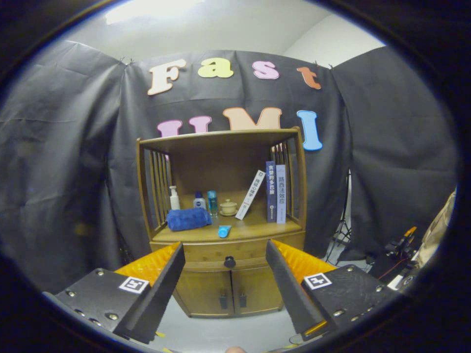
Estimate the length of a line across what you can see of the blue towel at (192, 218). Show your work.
Actual span: about 16.9 cm
Opposite edges: (167, 221), (210, 217)
Apparent span = sqrt((210 - 167)^2 + (221 - 217)^2) = 43 px
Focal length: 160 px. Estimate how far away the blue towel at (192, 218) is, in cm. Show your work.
Depth = focal length * actual span / apparent span = 160 * 16.9 / 43 = 62.9 cm
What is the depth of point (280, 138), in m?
0.606
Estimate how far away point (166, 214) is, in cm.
67.7
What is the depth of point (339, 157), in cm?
93.5
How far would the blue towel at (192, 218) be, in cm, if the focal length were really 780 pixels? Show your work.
Depth = focal length * actual span / apparent span = 780 * 16.9 / 43 = 306.6 cm
